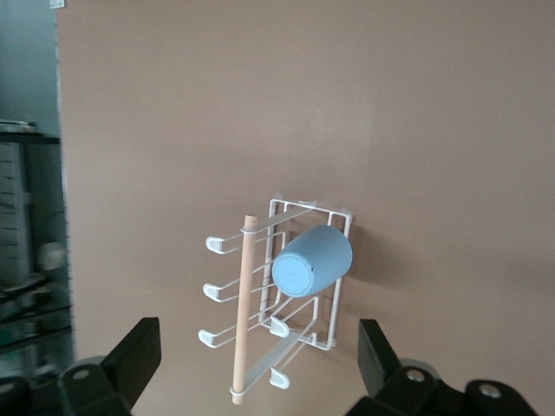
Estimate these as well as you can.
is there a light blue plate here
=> No
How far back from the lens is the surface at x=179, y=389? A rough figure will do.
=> About 30 inches from the camera.
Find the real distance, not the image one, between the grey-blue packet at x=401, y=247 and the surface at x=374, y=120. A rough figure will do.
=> I don't see the grey-blue packet anywhere in the frame.
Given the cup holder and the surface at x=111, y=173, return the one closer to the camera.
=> The cup holder.
